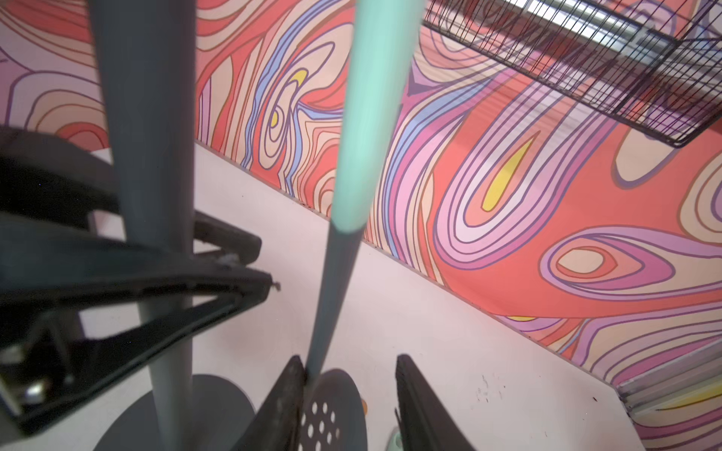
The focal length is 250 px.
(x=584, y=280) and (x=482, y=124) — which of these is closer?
(x=482, y=124)

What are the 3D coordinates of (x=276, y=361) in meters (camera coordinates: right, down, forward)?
(-0.094, 0.166, 0.329)

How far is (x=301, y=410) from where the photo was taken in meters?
0.088

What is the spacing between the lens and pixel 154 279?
76 mm

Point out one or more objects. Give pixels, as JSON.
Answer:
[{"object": "skimmer", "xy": [363, 116]}]

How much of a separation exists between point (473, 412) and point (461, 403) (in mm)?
19

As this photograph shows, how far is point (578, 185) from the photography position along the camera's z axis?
441mm

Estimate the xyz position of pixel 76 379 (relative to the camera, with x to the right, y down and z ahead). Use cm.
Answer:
(-9.0, 4.8, 8.4)

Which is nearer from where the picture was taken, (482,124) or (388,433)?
(388,433)

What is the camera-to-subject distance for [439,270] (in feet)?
1.946

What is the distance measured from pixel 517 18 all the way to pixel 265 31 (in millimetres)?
444

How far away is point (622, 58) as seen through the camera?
33.8cm

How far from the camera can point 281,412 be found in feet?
0.220

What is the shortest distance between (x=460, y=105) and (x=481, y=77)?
48mm

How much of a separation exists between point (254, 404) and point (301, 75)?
1.733ft

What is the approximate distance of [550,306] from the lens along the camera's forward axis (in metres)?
0.541

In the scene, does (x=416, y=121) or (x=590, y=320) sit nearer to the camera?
(x=416, y=121)

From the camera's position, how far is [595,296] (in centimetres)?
50.3
